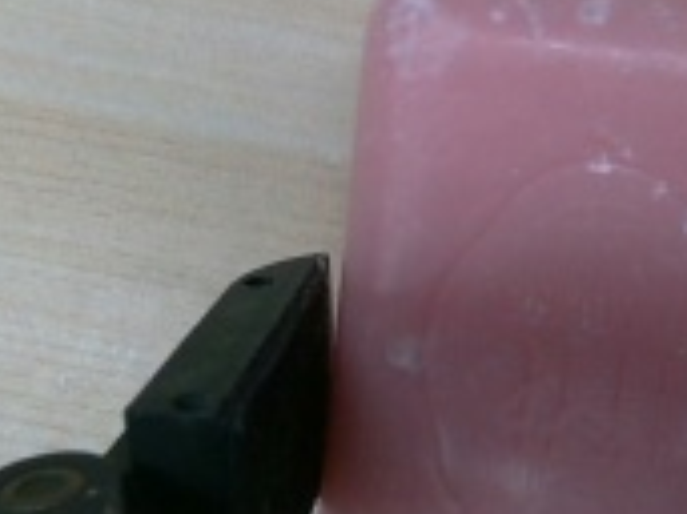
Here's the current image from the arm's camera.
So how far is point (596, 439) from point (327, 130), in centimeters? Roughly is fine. about 6cm
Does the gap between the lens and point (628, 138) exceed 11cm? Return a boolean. false
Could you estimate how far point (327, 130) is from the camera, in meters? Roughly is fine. about 0.12m
